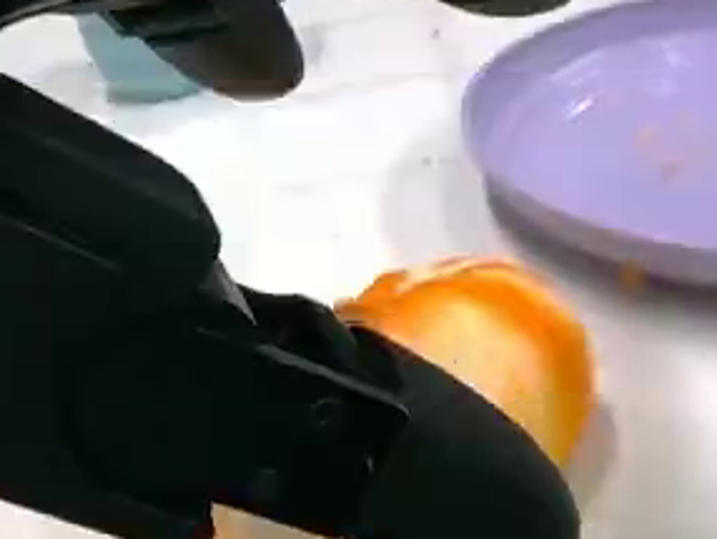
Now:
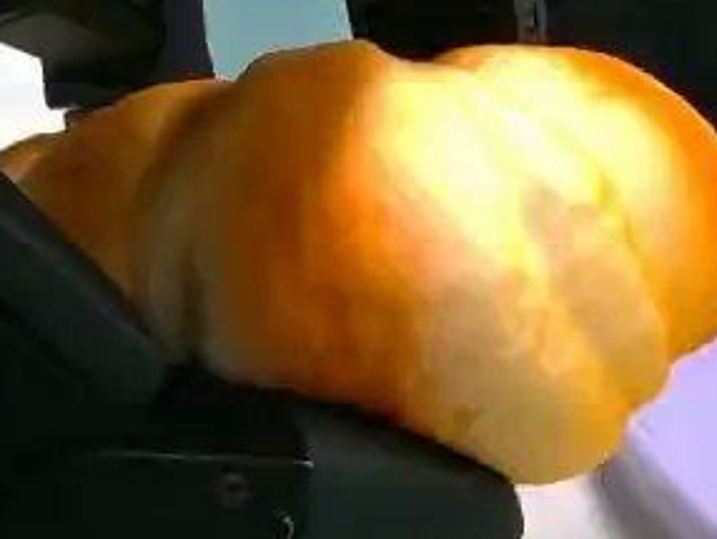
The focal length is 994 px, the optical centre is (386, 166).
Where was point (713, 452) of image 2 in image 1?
[574, 170]
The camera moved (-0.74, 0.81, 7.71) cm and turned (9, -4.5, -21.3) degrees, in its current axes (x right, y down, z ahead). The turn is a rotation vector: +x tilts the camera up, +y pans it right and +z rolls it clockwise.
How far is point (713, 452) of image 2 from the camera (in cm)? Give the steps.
Same point in image 1: (574, 170)
Lens distortion: small
With the camera's turn undone = (574, 170) rotated by (-9, 4.5, 21.3) degrees = (615, 411)
Parallax in x = 615 − 713 = -98 px
Pixels from centre = 615 − 386 = 229 px
Depth = (focal length × move right − pixels from centre × move ahead) ÷ parallax = (994 × (-0.74) − 229 × 7.71) ÷ (-98) = (-735.56 − 1765.59) ÷ (-98) = -2501.15 ÷ (-98) = 25.5 cm
